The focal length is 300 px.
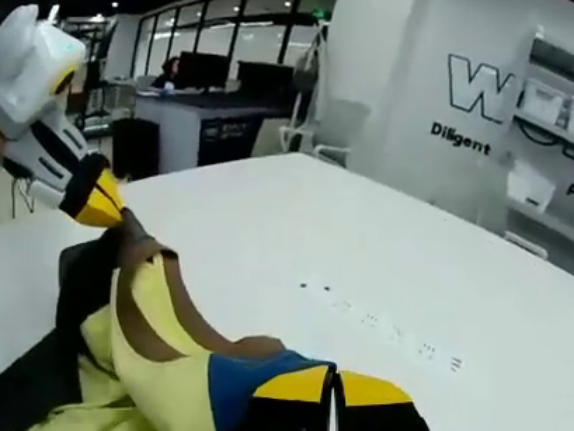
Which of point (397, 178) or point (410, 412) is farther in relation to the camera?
point (397, 178)

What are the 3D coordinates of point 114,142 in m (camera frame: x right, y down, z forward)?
(-1.608, -0.681, 2.340)

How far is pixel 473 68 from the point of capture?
182.1cm

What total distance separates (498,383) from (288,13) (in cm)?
396.0

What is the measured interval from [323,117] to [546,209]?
1.98 m

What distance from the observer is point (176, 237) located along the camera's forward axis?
0.46 metres

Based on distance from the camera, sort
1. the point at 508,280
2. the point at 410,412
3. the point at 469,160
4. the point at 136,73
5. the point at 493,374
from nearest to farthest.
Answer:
the point at 410,412
the point at 493,374
the point at 508,280
the point at 469,160
the point at 136,73

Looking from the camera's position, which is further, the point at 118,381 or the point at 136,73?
the point at 136,73

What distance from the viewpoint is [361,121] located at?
1993 millimetres

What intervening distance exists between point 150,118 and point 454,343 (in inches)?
103.47

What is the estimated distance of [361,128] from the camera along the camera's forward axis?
2.03 meters

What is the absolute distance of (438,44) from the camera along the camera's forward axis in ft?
6.33

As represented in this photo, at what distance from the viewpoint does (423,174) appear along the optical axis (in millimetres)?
2301

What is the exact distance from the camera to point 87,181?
8.06 inches

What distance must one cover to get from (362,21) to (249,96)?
1.34 m

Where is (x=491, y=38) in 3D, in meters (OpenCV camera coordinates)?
(1.574, -1.489, 1.646)

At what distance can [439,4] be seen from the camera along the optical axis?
1798mm
